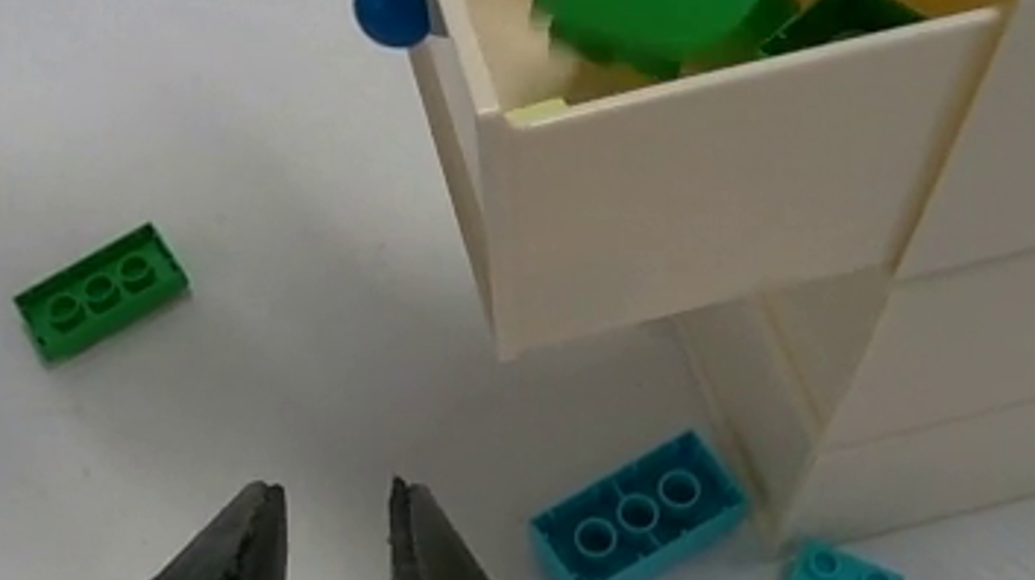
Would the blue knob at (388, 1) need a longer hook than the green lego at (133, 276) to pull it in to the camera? no
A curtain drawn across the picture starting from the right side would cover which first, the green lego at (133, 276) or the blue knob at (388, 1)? the blue knob
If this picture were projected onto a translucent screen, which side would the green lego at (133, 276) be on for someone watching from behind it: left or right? right
